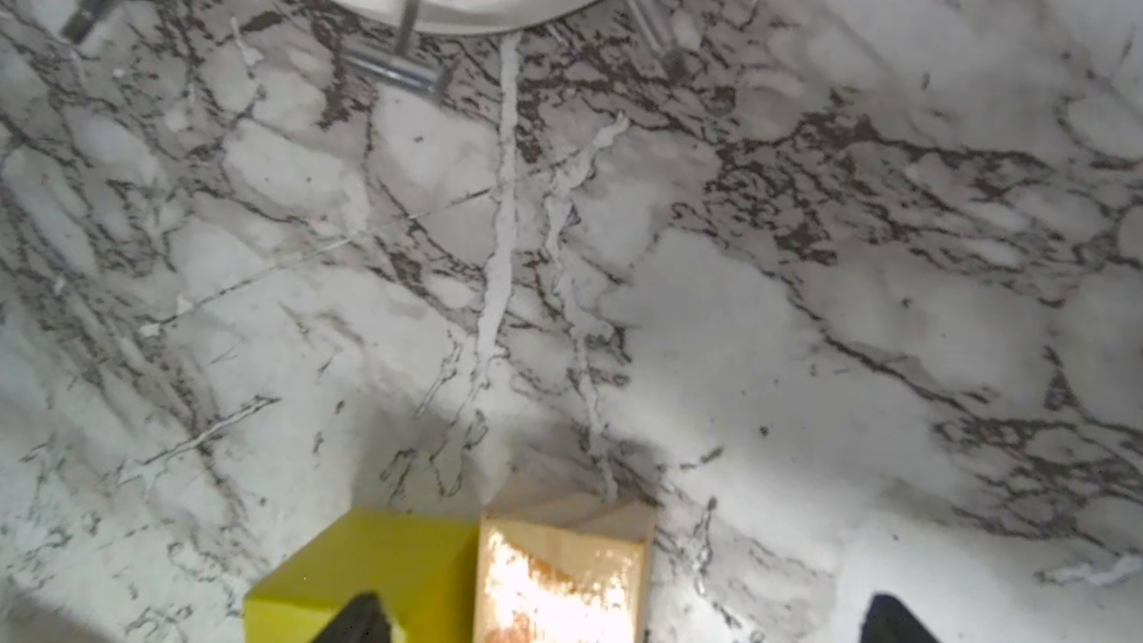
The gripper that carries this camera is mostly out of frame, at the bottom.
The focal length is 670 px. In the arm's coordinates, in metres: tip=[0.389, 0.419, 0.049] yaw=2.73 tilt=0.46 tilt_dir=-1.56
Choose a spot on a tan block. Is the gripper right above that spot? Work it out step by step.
Tan block: pixel (565, 613)
Spot straight below the gripper: (641, 576)
Gap right in the image ≈ -0.013 m
Gap up in the image ≈ -0.008 m
Image right, in the arm's axes = (cos(yaw), sin(yaw)) = (cos(2.73), sin(2.73)) = (-0.916, 0.400)
Image up, in the arm's axes = (-sin(yaw), cos(yaw)) = (-0.400, -0.916)
Move = gap right × image right + gap up × image up = -0.013 × (-0.916, 0.400) + (-0.008) × (-0.400, -0.916) = (0.015, 0.002) m
New position = tip + move = (0.389, 0.419) + (0.015, 0.002) = (0.404, 0.421) m
Distance to move = √(0.015² + 0.002²) = 0.015 m
Lined up (within 0.02 m)? 0.015 < 0.02, so yes
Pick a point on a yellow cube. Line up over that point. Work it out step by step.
Yellow cube: pixel (374, 551)
Spot straight below the gripper: (641, 576)
Gap right in the image ≈ -0.050 m
Gap up in the image ≈ -0.001 m
Image right, in the arm's axes = (cos(yaw), sin(yaw)) = (cos(2.73), sin(2.73)) = (-0.916, 0.400)
Image up, in the arm's axes = (-sin(yaw), cos(yaw)) = (-0.400, -0.916)
Move = gap right × image right + gap up × image up = -0.050 × (-0.916, 0.400) + (-0.001) × (-0.400, -0.916) = (0.046, -0.019) m
New position = tip + move = (0.389, 0.419) + (0.046, -0.019) = (0.435, 0.400) m
Distance to move = √(0.046² + (-0.019)²) = 0.050 m
Lined up already (within 0.02 m)? 0.050 ≥ 0.02, so no
